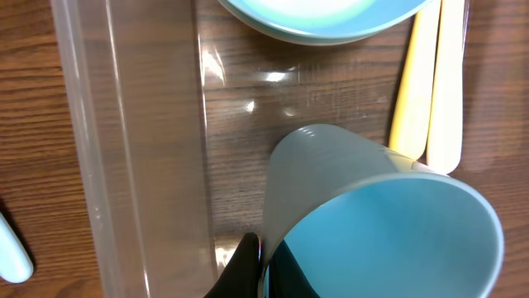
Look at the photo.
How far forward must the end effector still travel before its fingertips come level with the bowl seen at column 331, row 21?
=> Still 0.086 meters.
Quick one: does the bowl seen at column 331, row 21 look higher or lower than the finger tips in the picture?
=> In the picture, the bowl seen at column 331, row 21 appears higher than the finger tips.
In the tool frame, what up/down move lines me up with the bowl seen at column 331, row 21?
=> Shift 0.071 meters up.
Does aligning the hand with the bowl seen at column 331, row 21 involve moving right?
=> Yes
